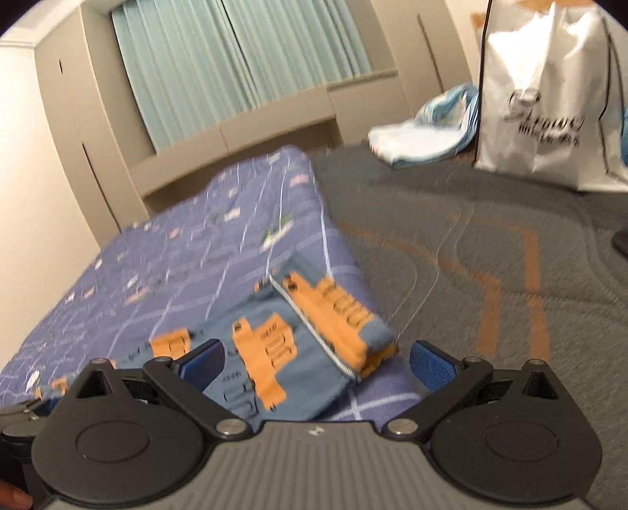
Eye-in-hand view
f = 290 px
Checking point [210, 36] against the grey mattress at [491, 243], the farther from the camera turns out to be point [210, 36].
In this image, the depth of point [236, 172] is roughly 43.1 inches.
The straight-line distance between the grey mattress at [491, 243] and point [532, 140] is 8.9 inches.
